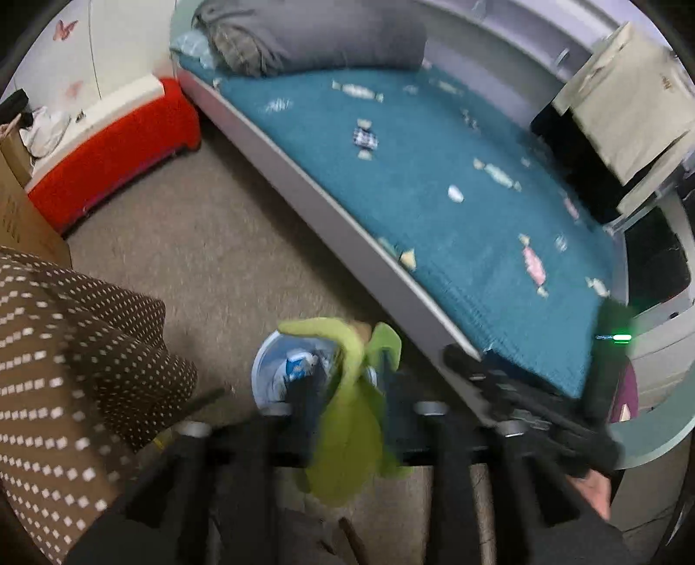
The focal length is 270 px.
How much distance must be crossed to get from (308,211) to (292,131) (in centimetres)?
19.5

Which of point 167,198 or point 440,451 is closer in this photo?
point 440,451

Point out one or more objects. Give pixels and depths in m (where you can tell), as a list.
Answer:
- brown dotted cloth [65,370]
- red box [113,148]
- crumpled green wrapper [352,417]
- teal blanket [435,174]: 0.555 m
- pale blue trash bin [265,357]: 0.508 m

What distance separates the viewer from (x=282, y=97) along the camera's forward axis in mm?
574

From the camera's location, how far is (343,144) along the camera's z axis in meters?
0.532

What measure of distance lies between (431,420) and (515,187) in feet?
2.674

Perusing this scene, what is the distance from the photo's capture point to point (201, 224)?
2.734 feet

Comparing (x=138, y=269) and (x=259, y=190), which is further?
(x=259, y=190)

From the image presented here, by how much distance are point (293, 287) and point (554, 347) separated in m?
0.735

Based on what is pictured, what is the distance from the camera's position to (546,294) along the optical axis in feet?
1.615

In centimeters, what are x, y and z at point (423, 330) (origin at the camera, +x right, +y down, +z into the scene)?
(14.3, 7.9, 50.0)

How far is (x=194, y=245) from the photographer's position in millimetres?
798

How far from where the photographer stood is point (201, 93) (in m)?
0.648

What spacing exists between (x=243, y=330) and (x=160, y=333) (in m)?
0.416

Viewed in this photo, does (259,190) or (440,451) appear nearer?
(440,451)

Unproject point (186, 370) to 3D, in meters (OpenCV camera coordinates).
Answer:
(-0.199, 0.098, 0.273)

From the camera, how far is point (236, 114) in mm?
560

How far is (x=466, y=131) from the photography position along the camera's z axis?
28.14 inches
